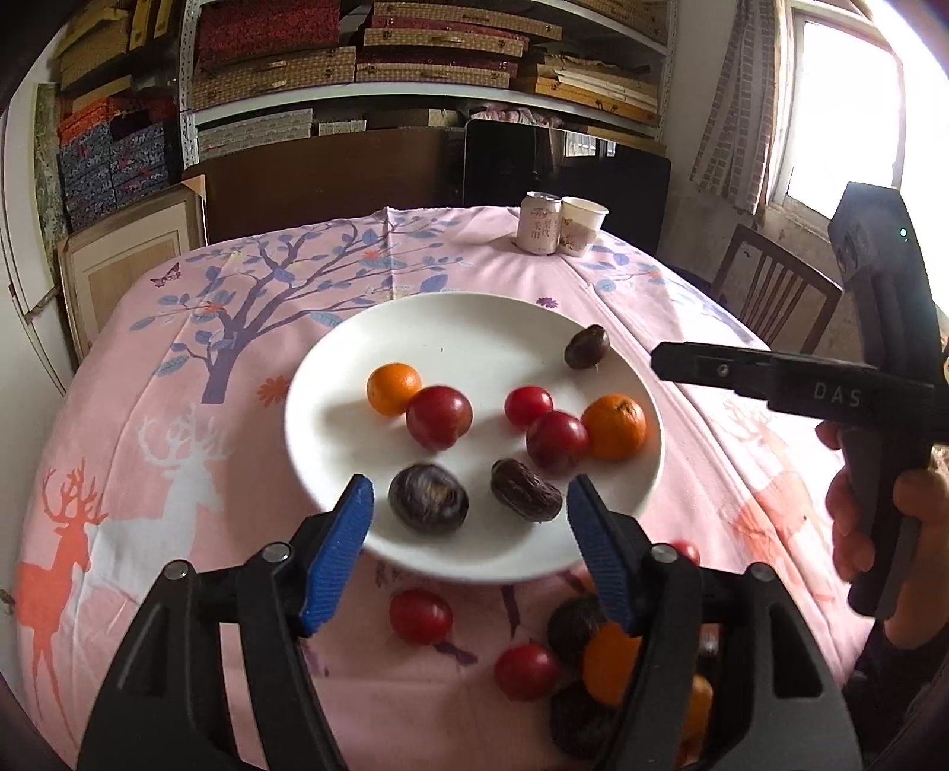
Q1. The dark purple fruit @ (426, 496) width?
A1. About 1.7in

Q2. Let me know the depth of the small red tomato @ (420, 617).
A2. About 5.6in

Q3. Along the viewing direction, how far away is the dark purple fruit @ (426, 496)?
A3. About 7.3in

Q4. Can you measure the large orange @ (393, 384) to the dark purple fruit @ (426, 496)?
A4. About 3.2in

